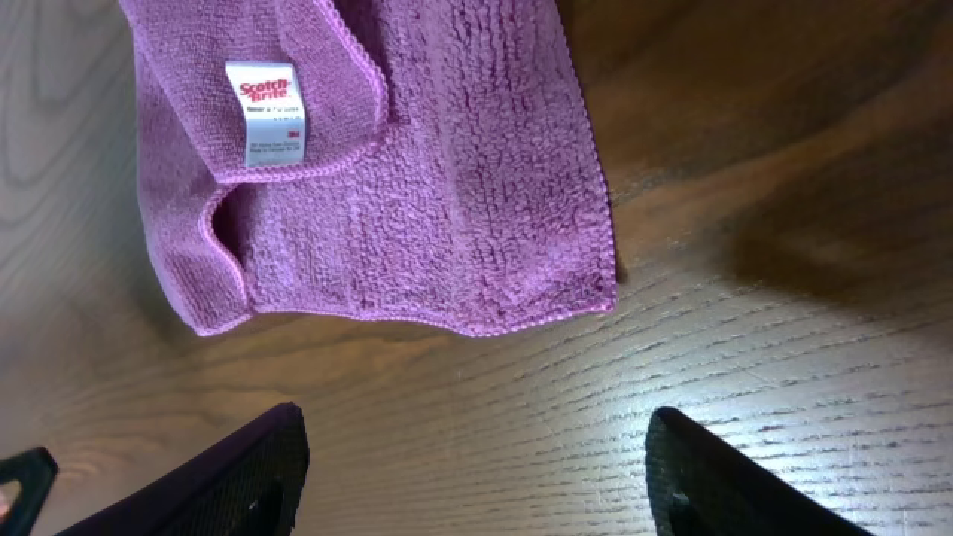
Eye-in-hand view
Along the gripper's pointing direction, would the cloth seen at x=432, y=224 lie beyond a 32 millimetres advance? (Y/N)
Y
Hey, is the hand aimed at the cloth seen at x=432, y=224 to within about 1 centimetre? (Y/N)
N
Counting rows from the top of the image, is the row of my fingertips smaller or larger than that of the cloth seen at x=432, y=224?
The row number is larger for the fingertips.
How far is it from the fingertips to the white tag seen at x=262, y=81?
5.1 inches away.
